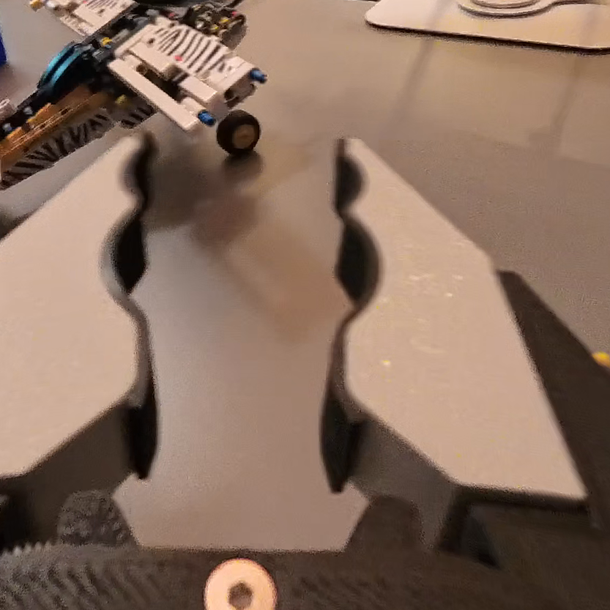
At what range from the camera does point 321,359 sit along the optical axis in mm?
278

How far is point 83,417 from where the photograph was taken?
0.070 meters

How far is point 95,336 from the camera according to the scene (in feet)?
0.260

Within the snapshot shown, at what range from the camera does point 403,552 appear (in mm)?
64

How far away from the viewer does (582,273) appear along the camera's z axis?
0.304 metres

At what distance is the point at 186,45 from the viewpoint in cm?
29.6

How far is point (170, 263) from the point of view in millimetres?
323

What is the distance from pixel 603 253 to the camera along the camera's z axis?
313 millimetres

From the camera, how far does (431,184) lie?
358mm
